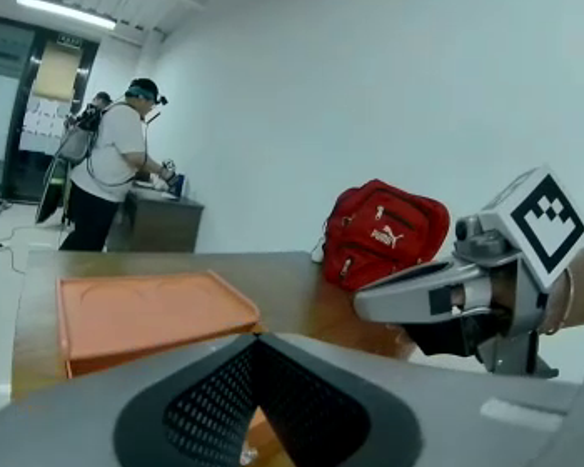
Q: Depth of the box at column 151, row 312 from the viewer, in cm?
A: Roughly 26 cm.
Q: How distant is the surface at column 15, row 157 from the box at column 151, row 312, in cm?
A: That's roughly 398 cm.
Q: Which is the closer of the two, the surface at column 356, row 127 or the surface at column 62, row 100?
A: It looks like the surface at column 356, row 127 is nearer.
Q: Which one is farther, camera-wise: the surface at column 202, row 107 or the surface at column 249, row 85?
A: The surface at column 202, row 107 lies farther out.
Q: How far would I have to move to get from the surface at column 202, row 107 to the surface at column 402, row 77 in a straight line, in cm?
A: About 147 cm.
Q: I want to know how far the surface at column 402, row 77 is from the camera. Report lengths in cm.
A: The camera is 88 cm from the surface at column 402, row 77.
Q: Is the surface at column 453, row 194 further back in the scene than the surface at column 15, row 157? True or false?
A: False.
